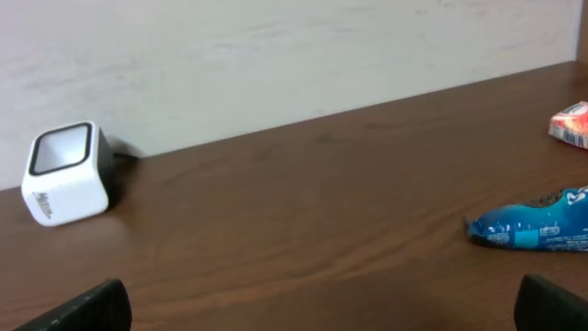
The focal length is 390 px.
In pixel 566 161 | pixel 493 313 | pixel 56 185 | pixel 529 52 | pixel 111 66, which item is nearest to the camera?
pixel 493 313

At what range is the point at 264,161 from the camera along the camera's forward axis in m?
0.542

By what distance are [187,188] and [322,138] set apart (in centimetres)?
20.3

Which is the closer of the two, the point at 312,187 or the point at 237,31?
the point at 312,187

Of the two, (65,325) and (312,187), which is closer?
(65,325)

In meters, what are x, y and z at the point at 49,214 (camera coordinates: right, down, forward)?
(-0.297, 0.060, 0.482)

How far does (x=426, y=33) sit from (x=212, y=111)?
14.09 inches

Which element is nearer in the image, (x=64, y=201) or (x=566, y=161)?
(x=566, y=161)

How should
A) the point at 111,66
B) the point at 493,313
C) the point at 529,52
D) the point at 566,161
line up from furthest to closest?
1. the point at 529,52
2. the point at 111,66
3. the point at 566,161
4. the point at 493,313

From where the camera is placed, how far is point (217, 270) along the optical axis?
36.7 cm

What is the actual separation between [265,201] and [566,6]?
0.588 m

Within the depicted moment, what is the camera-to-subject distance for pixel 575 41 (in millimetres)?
633

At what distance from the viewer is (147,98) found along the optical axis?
0.585m

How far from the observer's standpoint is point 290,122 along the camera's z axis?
0.634 meters

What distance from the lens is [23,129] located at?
1.887 feet

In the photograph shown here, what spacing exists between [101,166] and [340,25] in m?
0.385

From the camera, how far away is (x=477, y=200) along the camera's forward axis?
14.71 inches

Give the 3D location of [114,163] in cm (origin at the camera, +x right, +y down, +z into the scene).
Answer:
(-27.5, -0.2, 60.5)

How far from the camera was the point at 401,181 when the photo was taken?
0.431m

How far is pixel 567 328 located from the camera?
0.239 ft

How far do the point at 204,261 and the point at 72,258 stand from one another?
0.166m

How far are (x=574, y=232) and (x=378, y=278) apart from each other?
0.515 ft

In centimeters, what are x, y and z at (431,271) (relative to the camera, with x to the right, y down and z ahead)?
(11.4, 8.7, 30.8)
